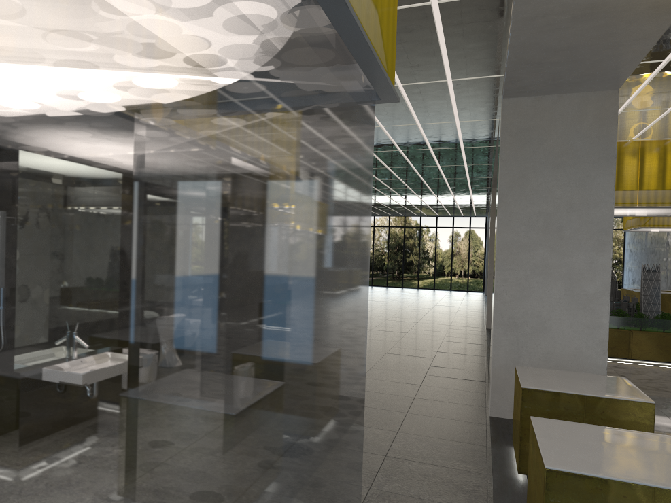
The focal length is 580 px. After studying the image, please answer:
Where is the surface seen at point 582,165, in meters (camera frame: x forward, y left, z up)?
(10.49, -3.80, 1.36)

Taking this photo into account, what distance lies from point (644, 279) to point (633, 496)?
677 inches

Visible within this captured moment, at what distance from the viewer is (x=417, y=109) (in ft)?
44.7

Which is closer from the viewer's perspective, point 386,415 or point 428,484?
point 428,484

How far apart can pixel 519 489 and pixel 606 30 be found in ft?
17.8

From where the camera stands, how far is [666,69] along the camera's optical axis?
11285mm

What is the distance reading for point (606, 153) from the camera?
10422 mm

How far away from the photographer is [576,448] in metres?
5.29

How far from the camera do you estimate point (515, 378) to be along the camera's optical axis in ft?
29.4

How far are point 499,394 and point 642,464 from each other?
5714 millimetres

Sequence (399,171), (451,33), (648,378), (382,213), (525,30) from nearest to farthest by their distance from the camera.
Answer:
(525,30), (451,33), (648,378), (399,171), (382,213)

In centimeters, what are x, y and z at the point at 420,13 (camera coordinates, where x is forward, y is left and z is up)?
(829, -109, 316)

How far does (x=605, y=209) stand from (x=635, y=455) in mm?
5887

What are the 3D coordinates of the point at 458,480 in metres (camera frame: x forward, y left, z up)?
(7.49, -1.41, -2.75)

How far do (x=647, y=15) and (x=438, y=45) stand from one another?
2886mm

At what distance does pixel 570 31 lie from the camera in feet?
25.3

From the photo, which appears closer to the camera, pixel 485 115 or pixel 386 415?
pixel 386 415

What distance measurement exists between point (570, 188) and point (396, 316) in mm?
16683

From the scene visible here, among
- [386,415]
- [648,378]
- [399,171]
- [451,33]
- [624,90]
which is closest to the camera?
[451,33]

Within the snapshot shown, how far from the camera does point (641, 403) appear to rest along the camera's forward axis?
743 cm

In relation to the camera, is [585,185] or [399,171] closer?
[585,185]

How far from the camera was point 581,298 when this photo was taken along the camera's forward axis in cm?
1047

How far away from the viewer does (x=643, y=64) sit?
1097 cm
